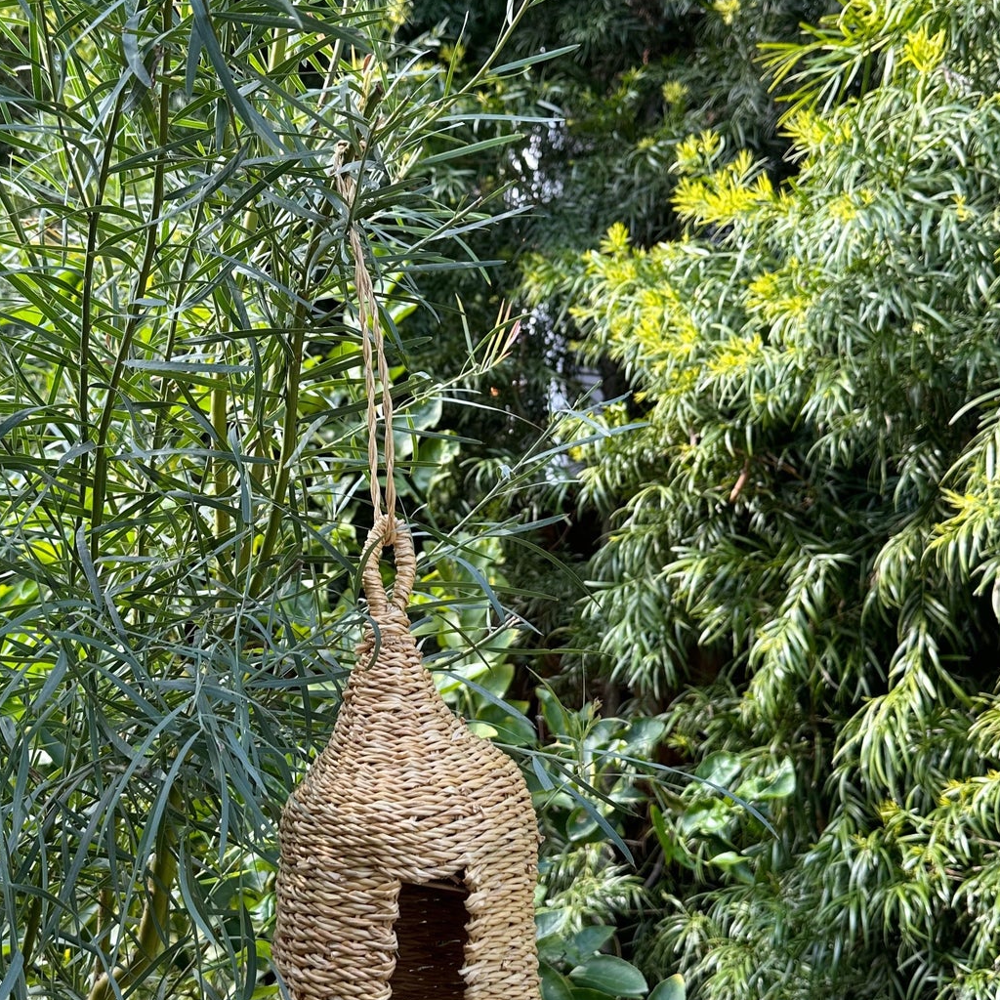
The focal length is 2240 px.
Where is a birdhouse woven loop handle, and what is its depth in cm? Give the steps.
Position in the image: (375, 569)
Edge pixels: (384, 621), (391, 520)
Span in pixels = sqrt((391 - 384)^2 + (621 - 520)^2) = 101 px
True span: about 4.0 cm
Distance = focal length * true span / span in pixels = 2240 * 4.0 / 101 = 88.7 cm
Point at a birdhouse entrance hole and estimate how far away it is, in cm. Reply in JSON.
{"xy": [427, 985], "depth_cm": 100.7}
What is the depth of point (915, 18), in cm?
142.2
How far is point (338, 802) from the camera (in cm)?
85.6
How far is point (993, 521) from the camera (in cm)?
136.3
